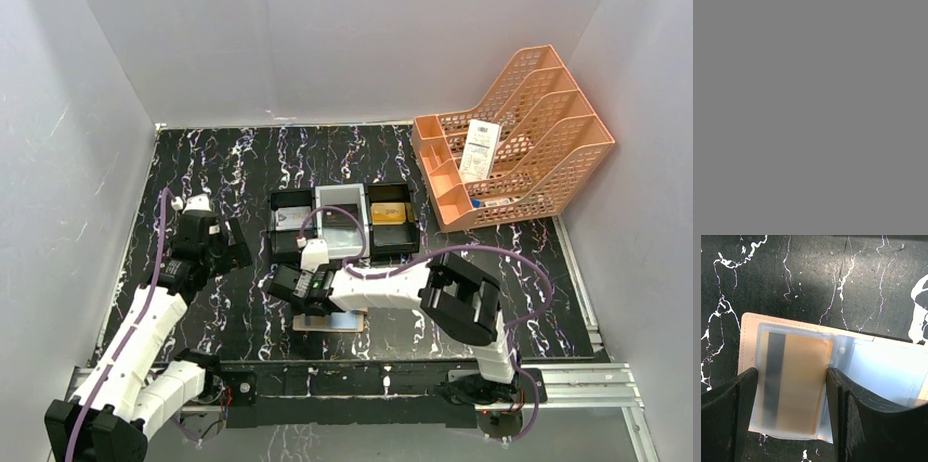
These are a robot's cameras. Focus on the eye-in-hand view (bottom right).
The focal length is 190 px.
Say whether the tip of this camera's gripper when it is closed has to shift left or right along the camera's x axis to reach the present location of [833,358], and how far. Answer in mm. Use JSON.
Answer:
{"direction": "right", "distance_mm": 33}

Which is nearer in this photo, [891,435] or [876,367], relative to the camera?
[891,435]

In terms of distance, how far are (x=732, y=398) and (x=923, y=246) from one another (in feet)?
0.497

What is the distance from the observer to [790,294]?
137mm

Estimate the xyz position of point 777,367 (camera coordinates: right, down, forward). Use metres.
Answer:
(-0.029, 0.015, 0.145)

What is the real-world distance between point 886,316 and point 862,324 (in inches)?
0.72

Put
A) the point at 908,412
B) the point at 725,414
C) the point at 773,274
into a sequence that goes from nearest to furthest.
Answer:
the point at 908,412, the point at 725,414, the point at 773,274

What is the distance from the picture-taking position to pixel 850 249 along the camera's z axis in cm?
12.9

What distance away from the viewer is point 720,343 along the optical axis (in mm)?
147

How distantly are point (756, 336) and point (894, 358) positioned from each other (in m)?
0.107

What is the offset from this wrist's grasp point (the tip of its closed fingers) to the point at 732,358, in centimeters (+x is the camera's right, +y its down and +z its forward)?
(-5.0, -1.0, 0.2)

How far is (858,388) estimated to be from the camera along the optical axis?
0.099 meters

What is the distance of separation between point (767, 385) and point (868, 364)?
82 mm

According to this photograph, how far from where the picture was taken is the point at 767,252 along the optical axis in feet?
0.420

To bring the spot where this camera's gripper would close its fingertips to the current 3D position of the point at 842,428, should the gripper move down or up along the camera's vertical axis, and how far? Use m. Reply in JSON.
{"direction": "down", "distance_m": 0.022}

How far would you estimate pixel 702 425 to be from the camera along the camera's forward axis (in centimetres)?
6.0

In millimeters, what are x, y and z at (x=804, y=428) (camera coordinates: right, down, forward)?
(-9, 72, 165)

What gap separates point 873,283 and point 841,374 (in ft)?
0.224

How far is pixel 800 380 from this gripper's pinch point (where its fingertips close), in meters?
0.011

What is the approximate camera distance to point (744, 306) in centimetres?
13.8

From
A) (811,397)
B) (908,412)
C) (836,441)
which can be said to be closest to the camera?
(908,412)

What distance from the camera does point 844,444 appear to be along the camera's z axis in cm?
9.1

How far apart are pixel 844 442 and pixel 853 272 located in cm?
10.9

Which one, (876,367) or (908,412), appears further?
(876,367)

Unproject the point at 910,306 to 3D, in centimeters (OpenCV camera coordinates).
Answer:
(7.0, -3.1, 14.0)

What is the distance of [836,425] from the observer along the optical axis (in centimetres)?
10.8
